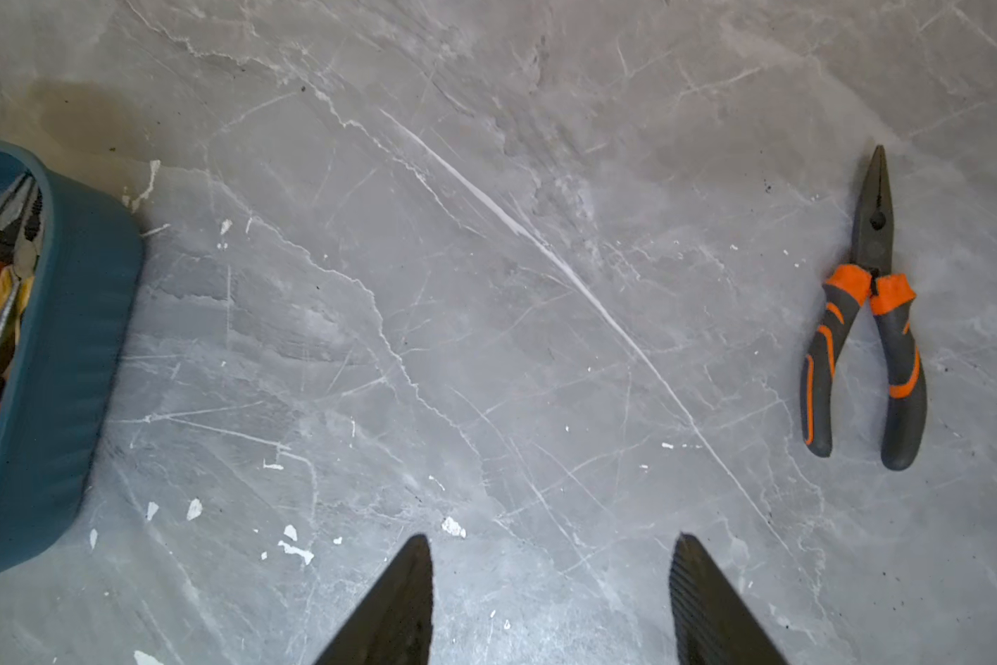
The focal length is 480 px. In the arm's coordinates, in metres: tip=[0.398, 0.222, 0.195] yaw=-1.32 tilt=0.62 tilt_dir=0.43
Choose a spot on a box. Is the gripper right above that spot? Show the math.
Box: pixel (64, 342)
Going straight down, the gripper lands at: (581, 434)
Offset right in the picture ~ -0.292 m
Offset up in the picture ~ 0.046 m
Picture right, in the arm's axes = (cos(yaw), sin(yaw)) = (cos(-1.32), sin(-1.32)) = (0.248, -0.969)
Picture up, in the arm's axes = (-sin(yaw), cos(yaw)) = (0.969, 0.248)
Move = offset right * picture right + offset up * picture up = -0.292 * (0.248, -0.969) + 0.046 * (0.969, 0.248) = (-0.028, 0.294) m
Goal = tip + move = (0.398, 0.222) + (-0.028, 0.294) = (0.370, 0.516) m
Distance to move = sqrt((-0.028)**2 + 0.294**2) = 0.295 m
Lined up (within 0.02 m)? 0.295 >= 0.02, so no
